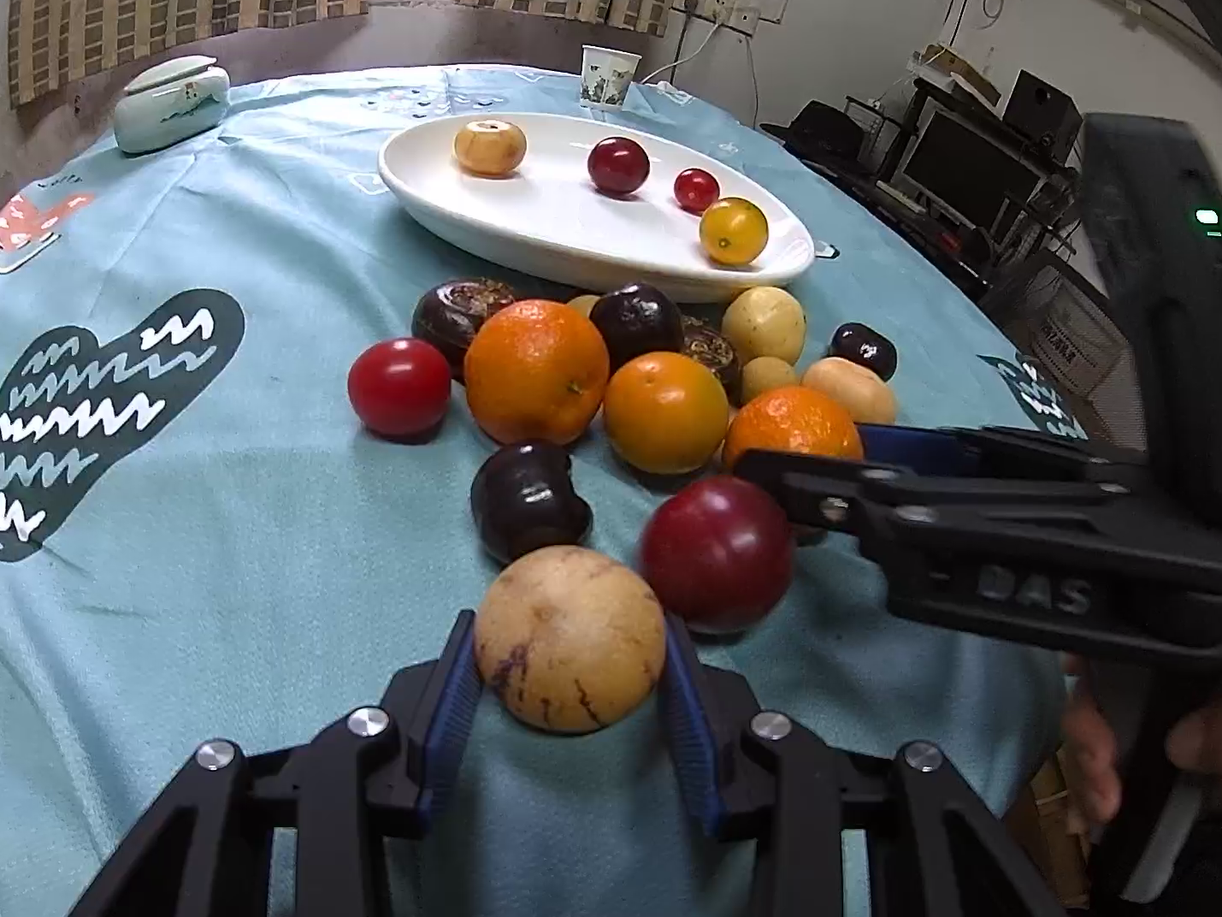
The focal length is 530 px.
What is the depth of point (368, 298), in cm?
19.3
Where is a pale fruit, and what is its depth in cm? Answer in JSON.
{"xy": [569, 639], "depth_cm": 9.7}
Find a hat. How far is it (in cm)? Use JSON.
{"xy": [820, 122], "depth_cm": 99.1}
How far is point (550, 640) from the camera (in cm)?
9.8
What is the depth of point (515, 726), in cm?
11.0
